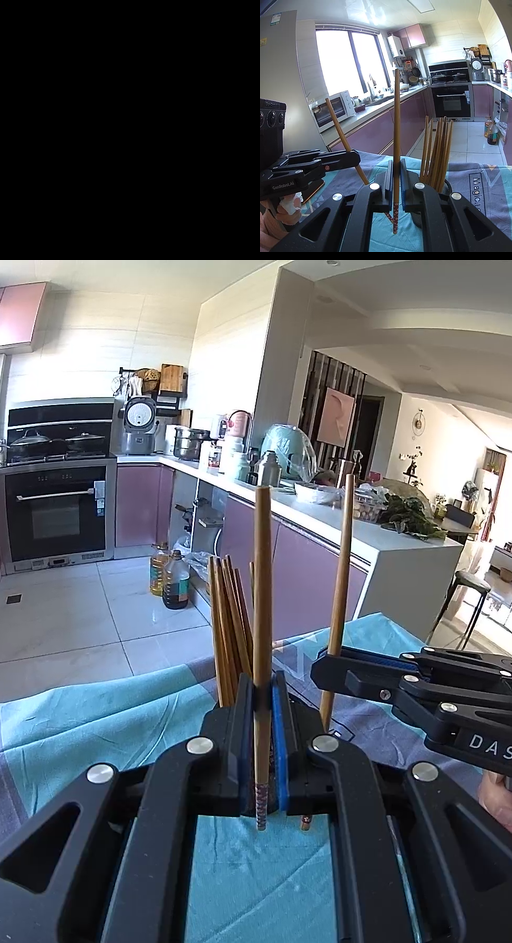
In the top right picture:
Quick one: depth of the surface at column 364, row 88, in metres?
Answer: Somewhere near 1.749 m.
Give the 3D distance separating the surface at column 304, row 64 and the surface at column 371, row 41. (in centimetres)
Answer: Estimated: 146.5 cm.
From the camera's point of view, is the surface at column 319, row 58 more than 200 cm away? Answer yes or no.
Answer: no
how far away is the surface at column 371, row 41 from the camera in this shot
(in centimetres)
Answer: Estimated at 184.9 cm.
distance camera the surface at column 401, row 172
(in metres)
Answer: It's roughly 0.089 m from the lens.
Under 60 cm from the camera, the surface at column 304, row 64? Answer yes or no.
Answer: no
